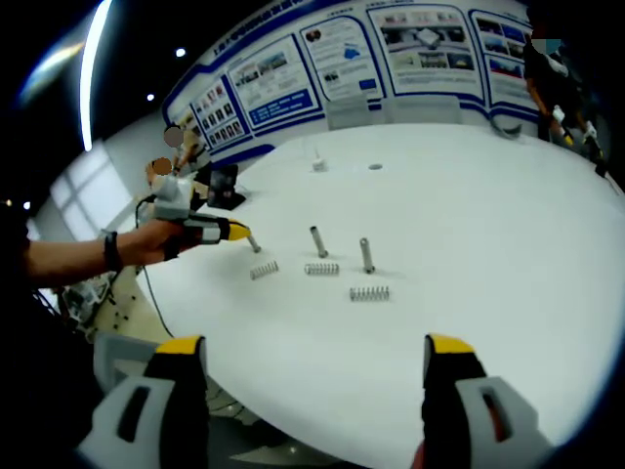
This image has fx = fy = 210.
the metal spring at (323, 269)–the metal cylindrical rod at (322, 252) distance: 3.1 cm
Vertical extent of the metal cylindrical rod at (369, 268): 5.6 cm
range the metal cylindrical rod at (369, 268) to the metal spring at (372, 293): 4.2 cm
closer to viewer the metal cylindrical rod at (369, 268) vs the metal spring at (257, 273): the metal cylindrical rod
